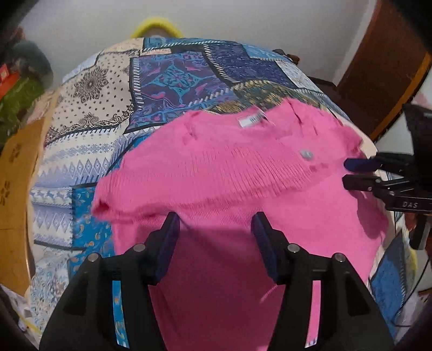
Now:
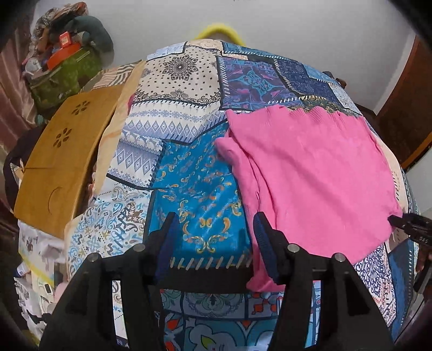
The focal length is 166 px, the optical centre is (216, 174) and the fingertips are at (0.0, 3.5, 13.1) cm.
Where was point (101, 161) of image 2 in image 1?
[29, 223]
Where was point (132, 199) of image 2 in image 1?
[57, 267]
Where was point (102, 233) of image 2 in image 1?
[46, 306]
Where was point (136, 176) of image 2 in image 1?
[59, 236]
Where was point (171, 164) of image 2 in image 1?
[87, 214]
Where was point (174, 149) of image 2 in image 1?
[84, 196]
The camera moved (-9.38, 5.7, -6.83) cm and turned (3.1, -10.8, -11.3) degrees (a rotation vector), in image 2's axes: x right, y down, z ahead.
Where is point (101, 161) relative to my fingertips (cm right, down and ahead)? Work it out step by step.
Same point in image 1: (29, 223)
Lens distortion: too large to triangulate
Estimated depth ≈ 25.6 cm
Right of the camera ≈ -21.7 cm
Down from the camera ≈ -2.5 cm
From the fingertips = (right, down, depth) − fingertips = (-21.7, -2.5, 25.6) − (0.0, 3.5, 13.1) = (-21.7, -6.0, 12.5) cm
Would the fingertips close on that exact spot? no
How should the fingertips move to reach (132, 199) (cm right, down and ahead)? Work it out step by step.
Same point in image 1: (57, 267)
Lens distortion: too large to triangulate
Estimated depth ≈ 21.6 cm
Right of the camera ≈ -12.1 cm
Down from the camera ≈ 3.6 cm
From the fingertips = (right, down, depth) − fingertips = (-12.1, 3.6, 21.6) − (0.0, 3.5, 13.1) = (-12.1, 0.1, 8.5) cm
Would the fingertips close on that exact spot? no
